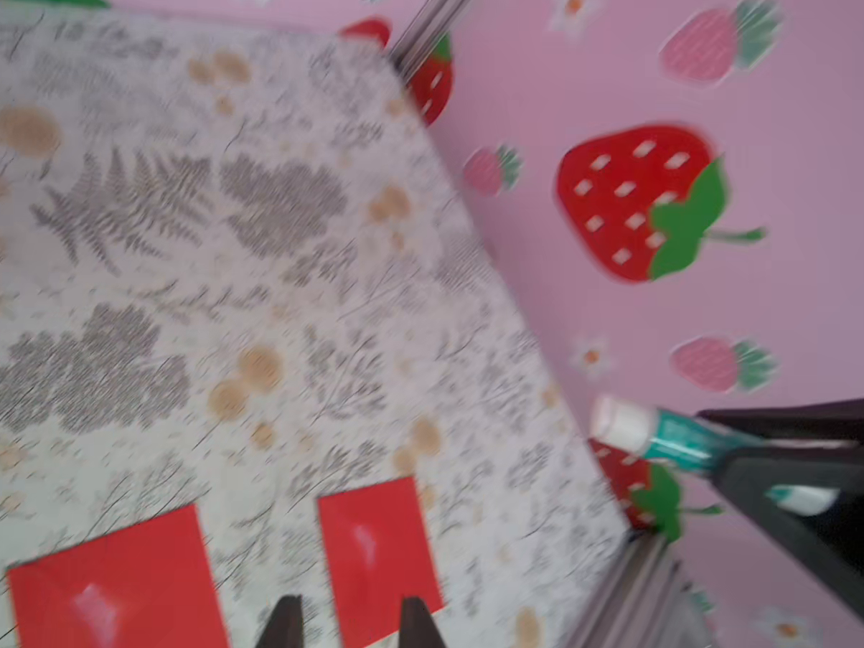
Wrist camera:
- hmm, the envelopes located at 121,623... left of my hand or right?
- Left.
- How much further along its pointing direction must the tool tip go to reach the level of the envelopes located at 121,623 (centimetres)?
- 11.0cm.
